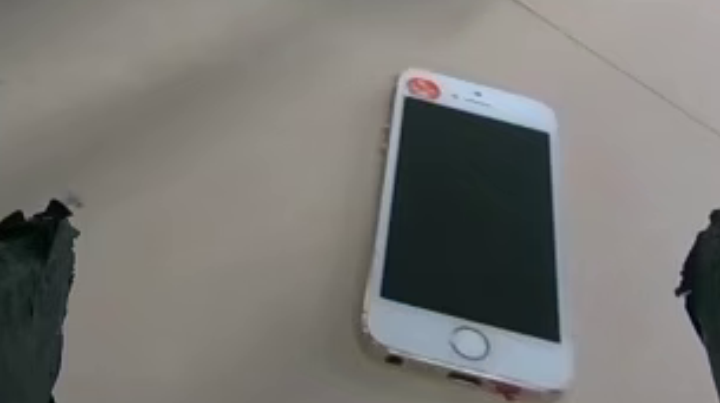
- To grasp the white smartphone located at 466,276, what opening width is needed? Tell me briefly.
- Edge to edge, the white smartphone located at 466,276 spans 5.3 centimetres.
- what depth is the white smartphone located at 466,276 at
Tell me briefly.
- The distance between the lens and the white smartphone located at 466,276 is 24.8 centimetres.
